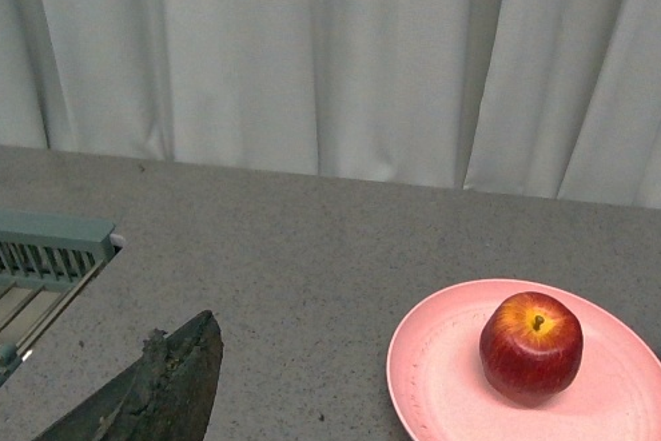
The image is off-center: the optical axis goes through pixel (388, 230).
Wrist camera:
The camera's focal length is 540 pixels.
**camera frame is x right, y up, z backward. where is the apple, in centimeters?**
(10.7, -8.0, -39.2)

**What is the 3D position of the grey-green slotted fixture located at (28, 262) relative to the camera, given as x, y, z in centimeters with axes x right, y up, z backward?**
(-43.2, -3.7, -63.6)

